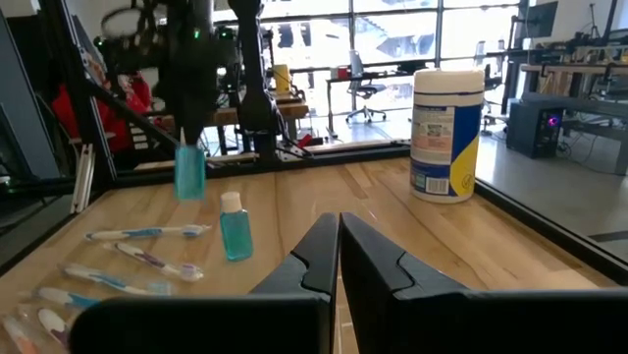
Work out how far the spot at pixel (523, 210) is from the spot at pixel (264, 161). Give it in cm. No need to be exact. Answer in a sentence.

A straight line from the spot at pixel (523, 210) to the spot at pixel (264, 161) would be 50 cm long.

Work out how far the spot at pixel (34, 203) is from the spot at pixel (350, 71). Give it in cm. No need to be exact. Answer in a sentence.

A straight line from the spot at pixel (34, 203) to the spot at pixel (350, 71) would be 407 cm long.

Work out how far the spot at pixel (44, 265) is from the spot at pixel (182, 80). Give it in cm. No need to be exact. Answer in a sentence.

A straight line from the spot at pixel (44, 265) to the spot at pixel (182, 80) would be 32 cm long.

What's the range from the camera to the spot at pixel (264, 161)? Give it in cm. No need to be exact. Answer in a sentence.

From the viewpoint of this photo, the spot at pixel (264, 161) is 73 cm away.

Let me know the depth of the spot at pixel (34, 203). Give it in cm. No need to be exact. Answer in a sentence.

In this image, the depth of the spot at pixel (34, 203) is roughly 70 cm.

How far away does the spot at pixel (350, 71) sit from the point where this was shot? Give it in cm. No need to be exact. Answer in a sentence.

The picture puts the spot at pixel (350, 71) at a depth of 433 cm.

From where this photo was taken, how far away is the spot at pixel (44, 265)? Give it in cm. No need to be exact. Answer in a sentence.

The estimated depth of the spot at pixel (44, 265) from the camera is 43 cm.

